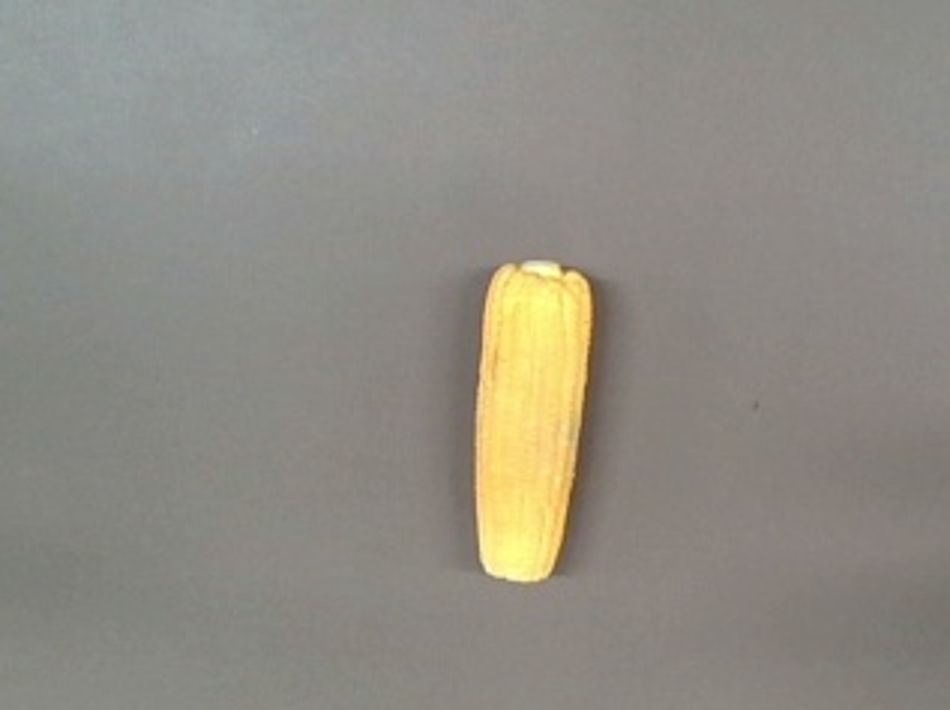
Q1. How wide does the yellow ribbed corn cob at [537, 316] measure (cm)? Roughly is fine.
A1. Just about 5cm.

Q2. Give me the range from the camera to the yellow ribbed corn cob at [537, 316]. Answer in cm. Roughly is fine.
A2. That's 53cm.

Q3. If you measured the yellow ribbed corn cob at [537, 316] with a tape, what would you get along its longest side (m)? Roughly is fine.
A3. It measures roughly 0.16m.

